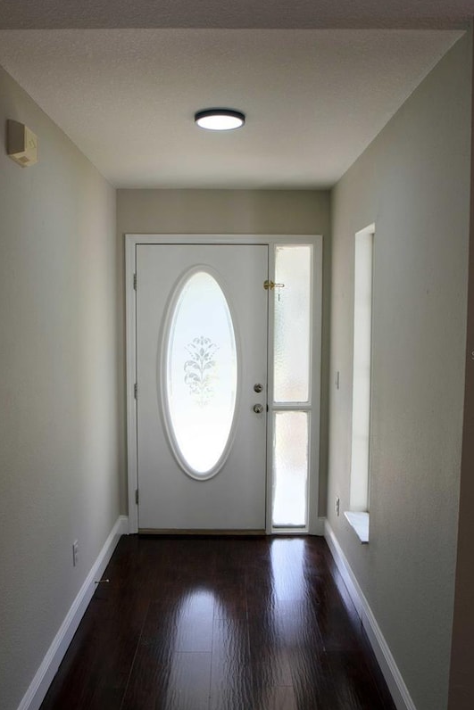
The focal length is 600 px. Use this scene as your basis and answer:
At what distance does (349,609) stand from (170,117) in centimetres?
249

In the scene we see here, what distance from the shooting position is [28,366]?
2180mm

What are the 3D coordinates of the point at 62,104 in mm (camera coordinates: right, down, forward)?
(-672, -965, 2293)

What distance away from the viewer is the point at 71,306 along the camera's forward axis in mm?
2789

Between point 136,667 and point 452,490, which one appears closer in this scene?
point 452,490

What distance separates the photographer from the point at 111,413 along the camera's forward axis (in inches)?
146

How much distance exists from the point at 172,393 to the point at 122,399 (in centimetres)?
34

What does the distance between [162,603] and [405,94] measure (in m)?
2.61

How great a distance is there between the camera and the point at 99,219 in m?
3.39

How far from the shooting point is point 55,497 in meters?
2.52

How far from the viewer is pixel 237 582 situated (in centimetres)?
334

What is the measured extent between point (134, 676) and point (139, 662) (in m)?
0.10

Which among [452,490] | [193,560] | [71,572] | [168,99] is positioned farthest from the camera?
[193,560]

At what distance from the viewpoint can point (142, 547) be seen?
3801 mm

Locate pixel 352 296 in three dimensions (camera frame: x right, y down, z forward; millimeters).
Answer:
(628, -319, 3255)

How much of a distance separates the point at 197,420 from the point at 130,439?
46 centimetres

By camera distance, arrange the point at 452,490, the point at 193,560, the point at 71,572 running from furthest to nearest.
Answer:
the point at 193,560 → the point at 71,572 → the point at 452,490

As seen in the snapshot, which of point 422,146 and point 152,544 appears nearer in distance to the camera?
point 422,146

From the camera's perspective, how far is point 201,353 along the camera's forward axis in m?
3.92

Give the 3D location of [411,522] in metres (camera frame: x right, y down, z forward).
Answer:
(0.63, 0.61, 2.16)

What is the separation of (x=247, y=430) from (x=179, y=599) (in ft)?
3.95

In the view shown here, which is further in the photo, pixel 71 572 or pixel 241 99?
pixel 71 572

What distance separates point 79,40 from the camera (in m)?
1.74
